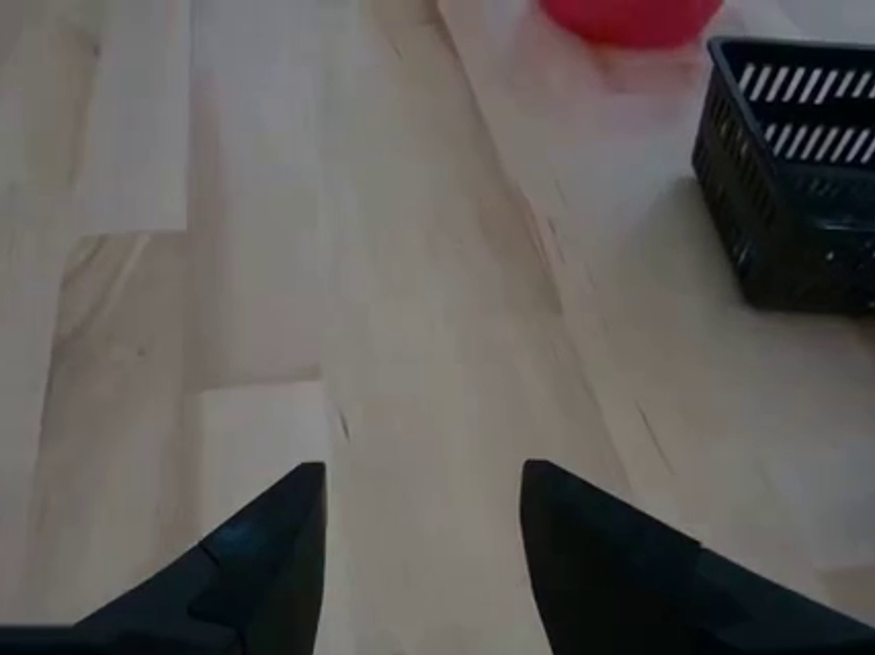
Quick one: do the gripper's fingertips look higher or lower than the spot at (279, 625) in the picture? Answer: The gripper's fingertips are higher in the picture.
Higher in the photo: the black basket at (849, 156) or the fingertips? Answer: The black basket at (849, 156) is higher in the photo.
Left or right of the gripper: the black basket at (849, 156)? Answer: Going by the photo, right.
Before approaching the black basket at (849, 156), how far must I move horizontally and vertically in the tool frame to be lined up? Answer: Move the gripper 211 mm to the right and 41 mm up.
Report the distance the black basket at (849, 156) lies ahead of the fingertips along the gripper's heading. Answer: 217 mm along the approach axis.
